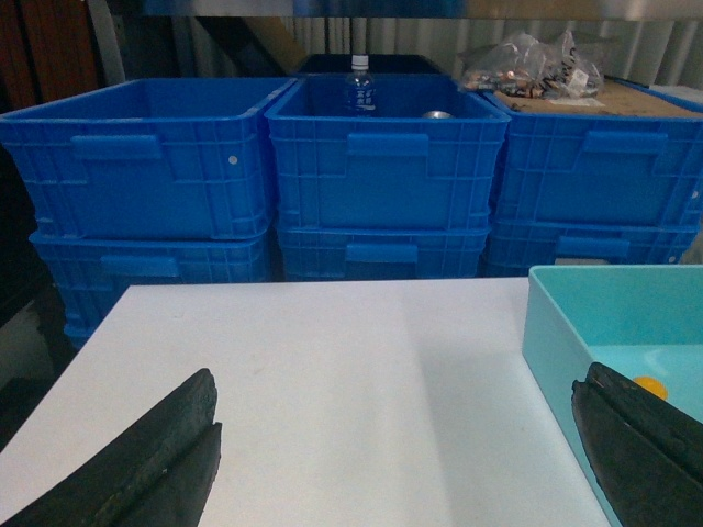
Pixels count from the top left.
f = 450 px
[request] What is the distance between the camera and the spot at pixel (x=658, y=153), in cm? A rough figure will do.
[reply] That's 59cm.
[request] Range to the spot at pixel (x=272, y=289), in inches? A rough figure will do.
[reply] The depth is 23in.
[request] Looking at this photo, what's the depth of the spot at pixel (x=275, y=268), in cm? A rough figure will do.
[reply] Somewhere near 68cm.
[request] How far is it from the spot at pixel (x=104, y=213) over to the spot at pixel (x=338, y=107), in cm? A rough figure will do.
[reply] The distance is about 51cm.
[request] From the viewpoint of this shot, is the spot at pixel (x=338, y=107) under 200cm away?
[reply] yes
